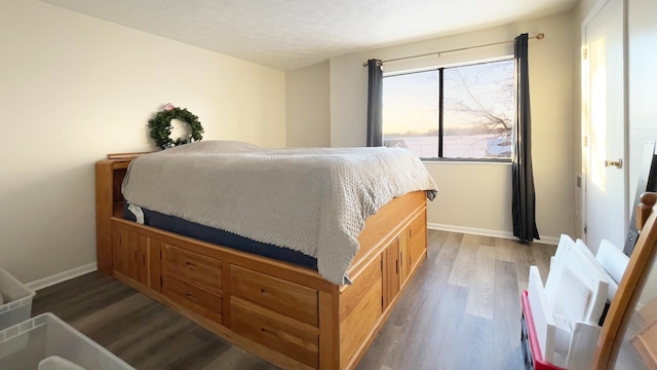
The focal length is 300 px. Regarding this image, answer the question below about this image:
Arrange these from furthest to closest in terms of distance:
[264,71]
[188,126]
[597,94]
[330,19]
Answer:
[264,71]
[188,126]
[330,19]
[597,94]

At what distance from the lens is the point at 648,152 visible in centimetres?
125

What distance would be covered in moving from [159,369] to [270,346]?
1.73ft

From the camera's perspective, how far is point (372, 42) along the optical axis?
3516 mm

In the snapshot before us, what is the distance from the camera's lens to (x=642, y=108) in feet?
4.97

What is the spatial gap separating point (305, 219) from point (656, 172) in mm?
1336

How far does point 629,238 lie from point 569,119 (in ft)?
7.52

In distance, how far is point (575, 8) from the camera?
2727mm

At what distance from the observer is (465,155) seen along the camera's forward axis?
352cm

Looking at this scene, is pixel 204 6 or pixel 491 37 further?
pixel 491 37

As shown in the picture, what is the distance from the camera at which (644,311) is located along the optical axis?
0.68 metres

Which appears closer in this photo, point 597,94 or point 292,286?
point 292,286

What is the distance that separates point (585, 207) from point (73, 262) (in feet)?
14.3

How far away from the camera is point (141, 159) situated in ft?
7.44

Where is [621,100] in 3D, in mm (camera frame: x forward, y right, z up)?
(1765, 1741, 503)

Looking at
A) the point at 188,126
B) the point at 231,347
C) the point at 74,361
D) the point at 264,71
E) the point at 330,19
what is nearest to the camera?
the point at 74,361

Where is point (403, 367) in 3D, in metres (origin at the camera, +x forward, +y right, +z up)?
(1.39, 0.35, -0.85)

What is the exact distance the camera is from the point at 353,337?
1362 mm

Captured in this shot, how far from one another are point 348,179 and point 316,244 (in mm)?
313

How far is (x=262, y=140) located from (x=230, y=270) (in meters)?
3.09

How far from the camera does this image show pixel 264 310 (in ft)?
4.74

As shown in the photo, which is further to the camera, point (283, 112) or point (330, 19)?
point (283, 112)

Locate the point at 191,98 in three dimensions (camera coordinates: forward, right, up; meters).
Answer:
(3.36, -1.55, 0.98)
